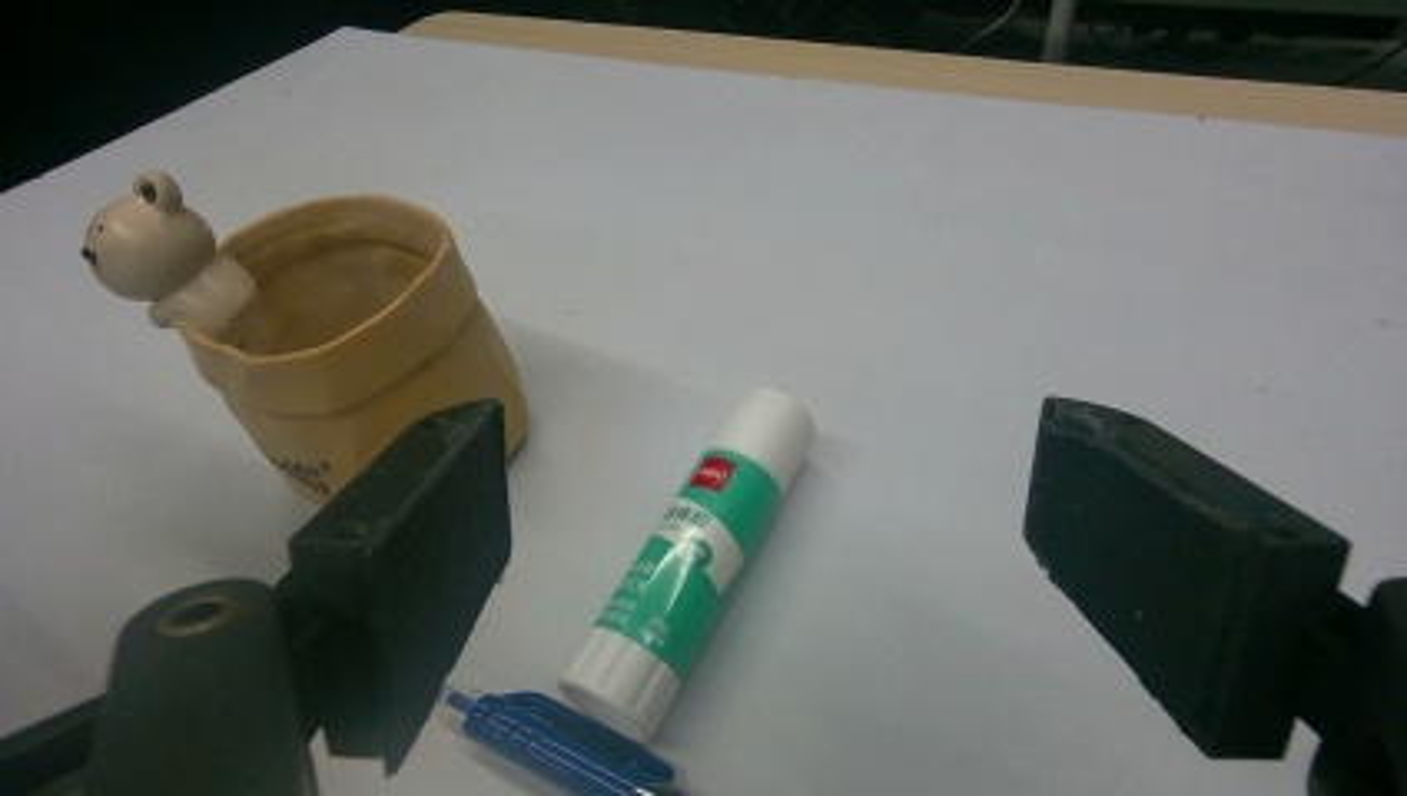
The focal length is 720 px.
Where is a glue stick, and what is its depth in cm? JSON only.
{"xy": [622, 678], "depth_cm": 15.4}
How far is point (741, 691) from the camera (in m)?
0.173
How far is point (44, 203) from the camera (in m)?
0.415
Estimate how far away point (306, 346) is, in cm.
22.9
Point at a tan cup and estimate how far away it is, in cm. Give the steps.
Position in the image: (363, 346)
Opposite edges: (234, 411), (475, 291)
Size in pixels = √((475 − 234)² + (411 − 291)²) = 269 px
Actual size ≈ 6.7 cm
Depth = focal length × actual size ÷ size in pixels = 720 × 6.7 ÷ 269 = 17.9 cm
